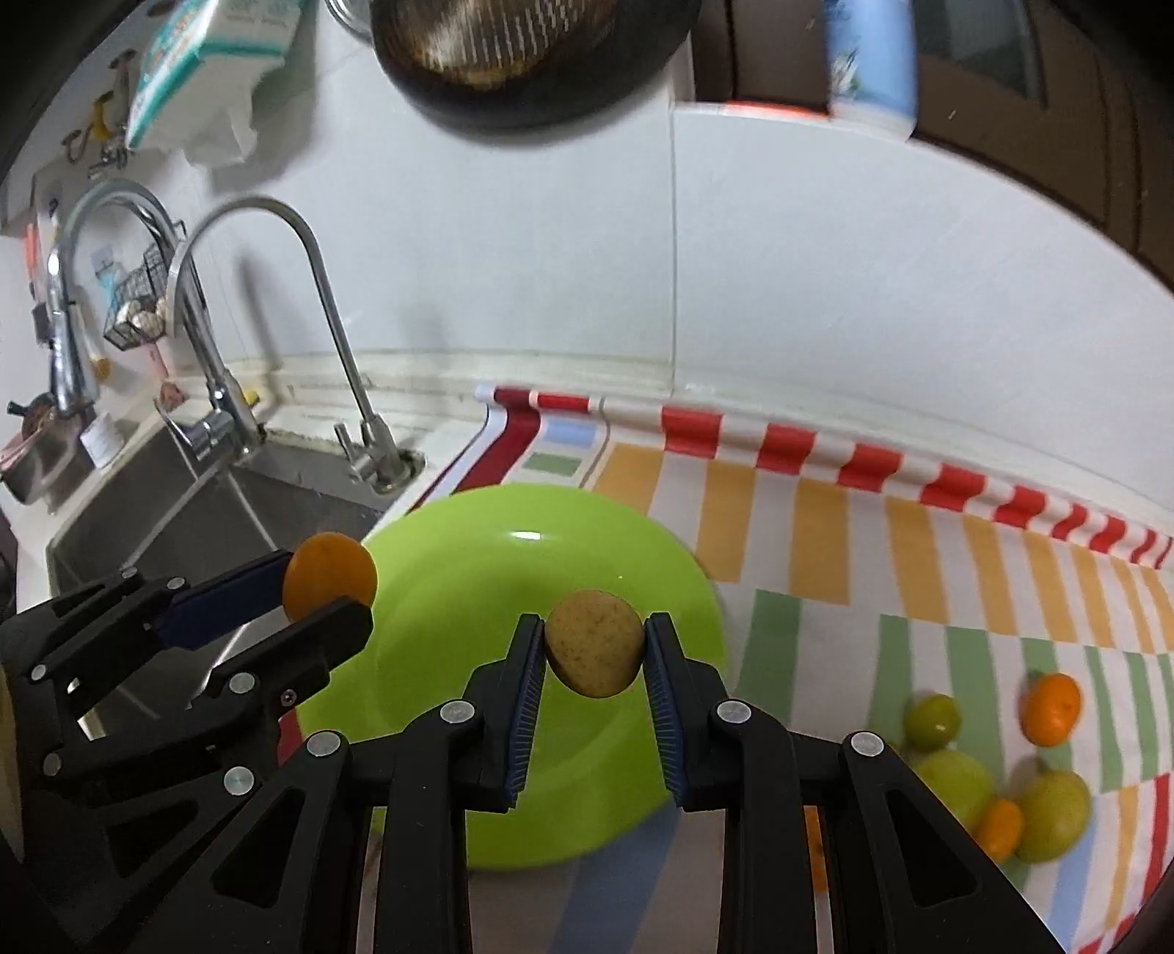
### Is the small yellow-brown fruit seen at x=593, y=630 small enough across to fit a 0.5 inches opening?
no

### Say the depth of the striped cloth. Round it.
9 inches

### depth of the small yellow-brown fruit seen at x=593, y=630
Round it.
4 inches

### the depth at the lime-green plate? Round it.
10 inches

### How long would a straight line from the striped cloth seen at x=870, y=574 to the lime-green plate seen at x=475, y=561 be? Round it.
9 inches

